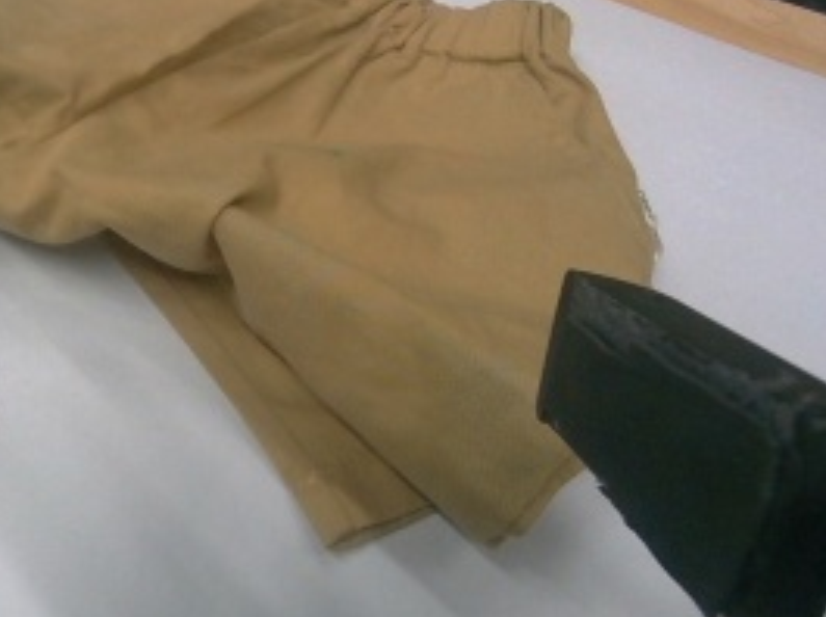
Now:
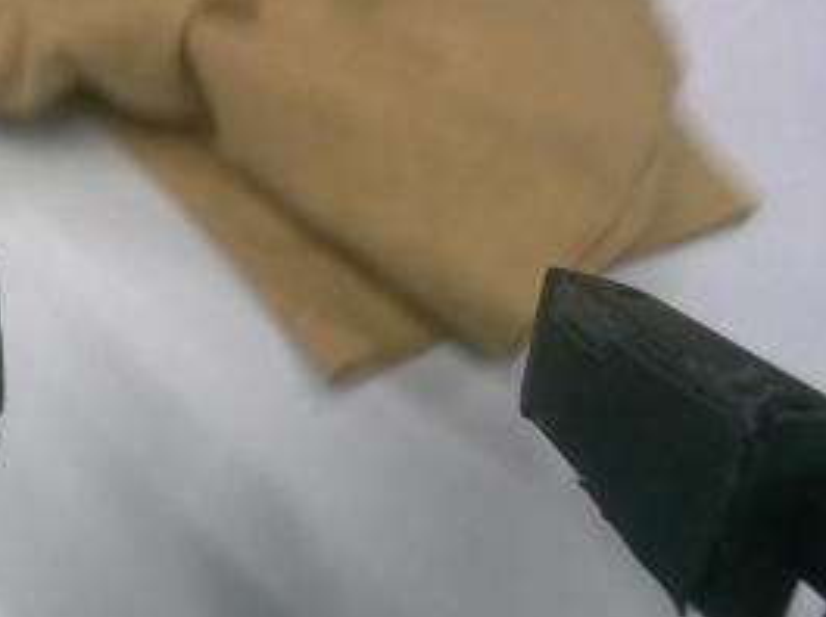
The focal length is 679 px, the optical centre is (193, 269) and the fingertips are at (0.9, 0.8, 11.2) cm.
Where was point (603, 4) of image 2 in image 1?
[590, 181]
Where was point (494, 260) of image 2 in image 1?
[487, 458]
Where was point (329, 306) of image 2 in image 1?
[332, 473]
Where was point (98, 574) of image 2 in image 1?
out of view
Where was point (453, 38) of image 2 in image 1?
[452, 231]
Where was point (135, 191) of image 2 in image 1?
[155, 335]
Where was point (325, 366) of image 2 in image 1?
[327, 530]
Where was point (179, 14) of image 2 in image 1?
[210, 212]
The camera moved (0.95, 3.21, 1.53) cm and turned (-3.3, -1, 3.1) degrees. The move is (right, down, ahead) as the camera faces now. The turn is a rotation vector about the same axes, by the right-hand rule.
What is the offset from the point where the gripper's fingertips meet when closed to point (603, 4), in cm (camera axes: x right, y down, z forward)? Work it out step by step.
Same point in image 1: (590, 181)
Lens distortion: small
With the camera's turn undone = (590, 181) rotated by (3.3, 1, -3.1) degrees = (604, 118)
Parallax in y = 118 − 4 = 114 px
Pixels from centre = 118 − 269 = -151 px
Depth = (focal length × move down − pixels from centre × move ahead) / parallax = (679 × 3.21 − (-151) × 1.53) / 114 = (2179.59 − (-231.03)) / 114 = 2410.62 / 114 = 21.1 cm
Right of the camera ≈ 12.9 cm
Down from the camera ≈ -8.3 cm
Offset = (right, down, depth) − fingertips = (12.9, -8.3, 21.1) − (0.9, 0.8, 11.2) = (12.0, -9.1, 9.9) cm
Would the fingertips close on that exact spot? no
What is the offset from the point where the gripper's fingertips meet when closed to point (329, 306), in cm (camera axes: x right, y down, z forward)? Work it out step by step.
Same point in image 1: (332, 473)
Lens distortion: small
With the camera's turn undone = (332, 473) rotated by (3.3, 1, -3.1) degrees = (352, 424)
Parallax in y = 424 − 306 = 118 px
Pixels from centre = 424 − 269 = 155 px
Depth = (focal length × move down − pixels from centre × move ahead) / parallax = (679 × 3.21 − 155 × 1.53) / 118 = (2179.59 − 237.15) / 118 = 1942.44 / 118 = 16.5 cm
Right of the camera = (x − centre x) × depth / focal length = (329 − 193) × 16.5 / 679 = 3.3 cm
Down from the camera = (y − centre y) × depth / focal length = (306 − 269) × 16.5 / 679 = 0.9 cm
Offset = (right, down, depth) − fingertips = (3.3, 0.9, 16.5) − (0.9, 0.8, 11.2) = (2.4, 0.1, 5.3) cm
Would the fingertips close on that exact spot? no
